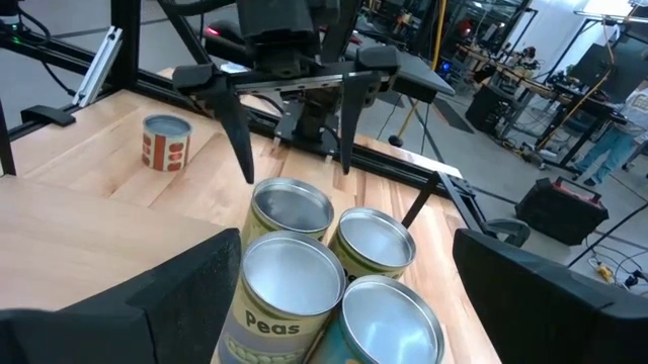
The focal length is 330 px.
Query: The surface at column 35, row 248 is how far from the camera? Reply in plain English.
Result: Approximately 26.7 cm.
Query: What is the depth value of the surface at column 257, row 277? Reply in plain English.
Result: About 19.4 cm.
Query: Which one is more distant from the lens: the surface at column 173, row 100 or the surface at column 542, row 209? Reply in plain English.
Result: Probably the surface at column 542, row 209.
